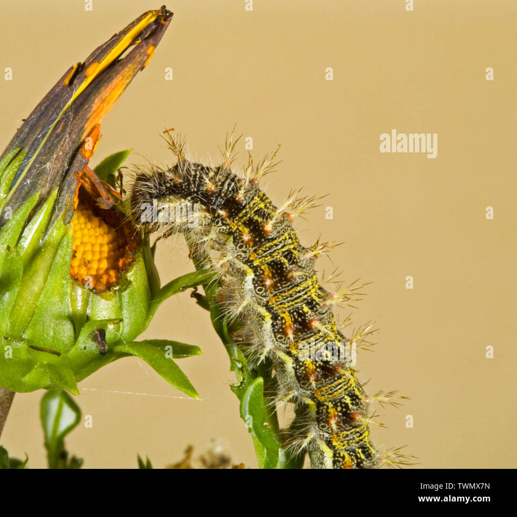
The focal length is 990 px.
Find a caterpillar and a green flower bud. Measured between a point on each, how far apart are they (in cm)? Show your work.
Caterpillar: pixel (271, 296), depth: about 7.7 cm
Green flower bud: pixel (44, 240), depth: about 6.2 cm
Gap across the image: about 1.6 cm
Depth gap = 7.7 - 6.2 = 1.5 cm
Total distance = sqrt(gap across the image^2 + depth gap^2) = sqrt(1.6^2 + 1.5^2) = 2.2 cm
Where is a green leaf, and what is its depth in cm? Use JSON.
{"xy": [159, 364], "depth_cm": 6.1}
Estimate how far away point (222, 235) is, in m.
0.077
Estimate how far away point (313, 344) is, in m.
0.078
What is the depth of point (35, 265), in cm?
6.2
